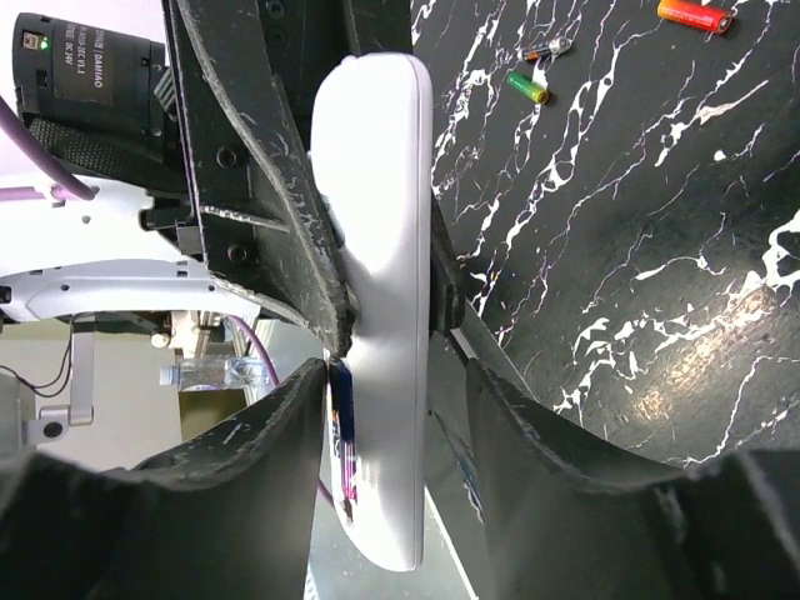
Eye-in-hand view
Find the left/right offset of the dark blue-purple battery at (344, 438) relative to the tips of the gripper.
0.6 inches to the left or so.

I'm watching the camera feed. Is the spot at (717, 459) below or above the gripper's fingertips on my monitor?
The spot at (717, 459) appears below the gripper's fingertips in the picture.

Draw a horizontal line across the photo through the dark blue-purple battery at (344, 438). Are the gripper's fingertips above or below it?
In the photo, the gripper's fingertips are above the dark blue-purple battery at (344, 438).

